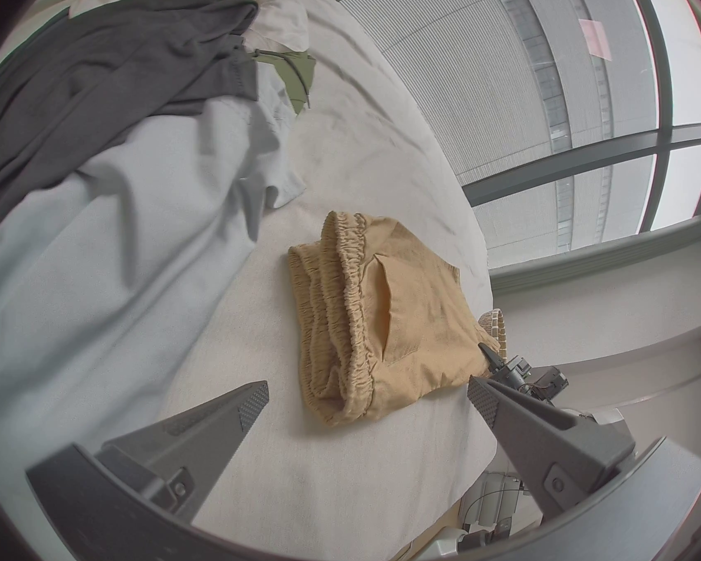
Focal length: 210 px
**Question:** Quick one: the spot at pixel (434, 221) nearer the lens than the spot at pixel (392, 425)? (Y/N)
**Answer:** N

**Question:** Quick one: the spot at pixel (289, 422) nearer the lens than the spot at pixel (558, 247)? (Y/N)
**Answer:** Y

**Question:** Quick one: the spot at pixel (510, 394) nearer the lens than the spot at pixel (474, 226)? (Y/N)
**Answer:** Y

**Question:** How far is the spot at pixel (510, 394) to the spot at pixel (392, 425)?
**Answer:** ~229 mm

**Question:** Depth of the spot at pixel (353, 406) from the viewer?
**Answer:** ~136 mm

